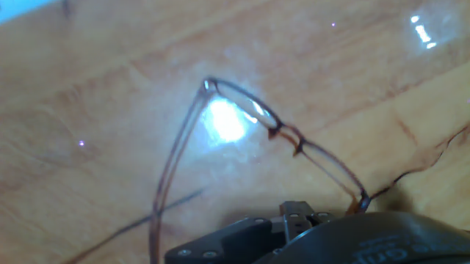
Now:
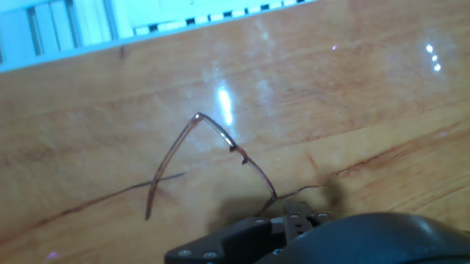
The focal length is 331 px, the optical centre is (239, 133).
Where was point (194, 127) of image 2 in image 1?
[203, 110]
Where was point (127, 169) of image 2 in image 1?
[106, 200]
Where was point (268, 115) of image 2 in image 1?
[319, 67]
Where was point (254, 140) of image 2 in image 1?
[305, 112]
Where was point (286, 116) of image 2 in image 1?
[347, 64]
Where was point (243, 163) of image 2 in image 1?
[295, 153]
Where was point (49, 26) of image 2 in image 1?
out of view
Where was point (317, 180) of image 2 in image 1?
[420, 159]
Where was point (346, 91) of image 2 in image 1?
[433, 7]
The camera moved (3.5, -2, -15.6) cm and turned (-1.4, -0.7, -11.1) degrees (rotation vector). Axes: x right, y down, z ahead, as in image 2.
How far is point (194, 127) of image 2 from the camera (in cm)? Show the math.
In image 1: (203, 110)
Lens distortion: small
Corrected for the turn = (203, 110) rotated by (1.4, 0.7, 11.1) degrees = (213, 96)
Disparity in y = 96 − 127 = -31 px
Pixels from centre = 96 − 133 = -37 px
Depth = (focal length × move down − pixels from centre × move ahead) / disparity = (331 × (-2) − (-37) × (-15.6)) / (-31) = (-662 − 577.2) / (-31) = -1239.2 / (-31) = 40.0 cm
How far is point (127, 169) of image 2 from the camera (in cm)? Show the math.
In image 1: (106, 200)
Lens distortion: small
Corrected for the turn = (106, 200) rotated by (1.4, 0.7, 11.1) degrees = (102, 165)
Disparity in x = 102 − 127 = -25 px
Pixels from centre = 102 − 239 = -137 px
Depth = (focal length × move right − pixels from centre × move ahead) / disparity = (331 × 3.5 − (-137) × (-15.6)) / (-25) = (1158.5 − 2137.2) / (-25) = -978.7 / (-25) = 39.1 cm
